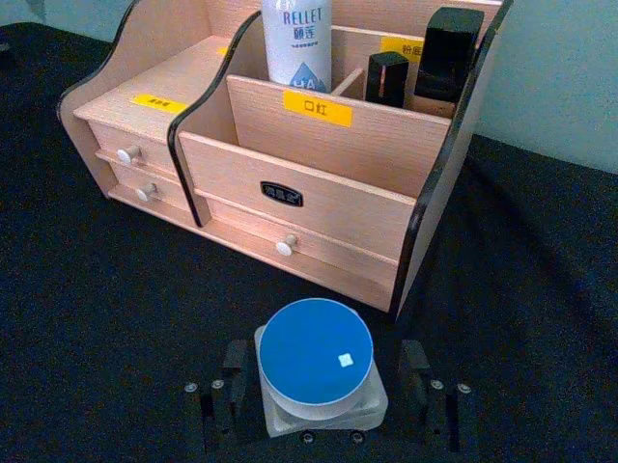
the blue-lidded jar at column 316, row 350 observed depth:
17.4 cm
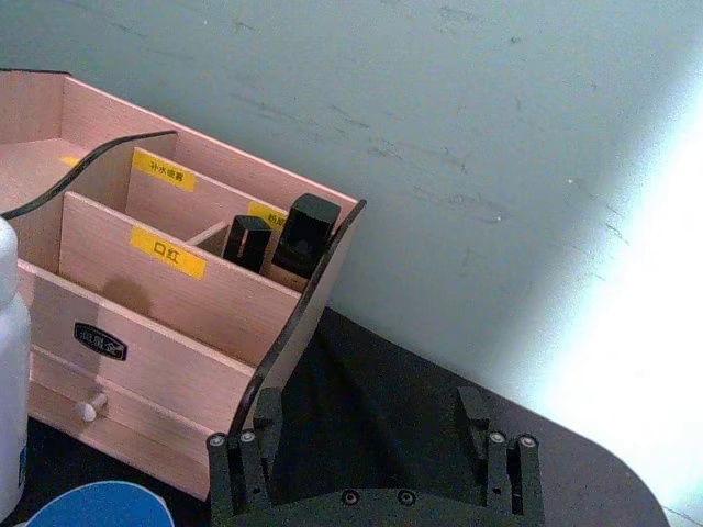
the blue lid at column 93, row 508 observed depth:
16.5 cm
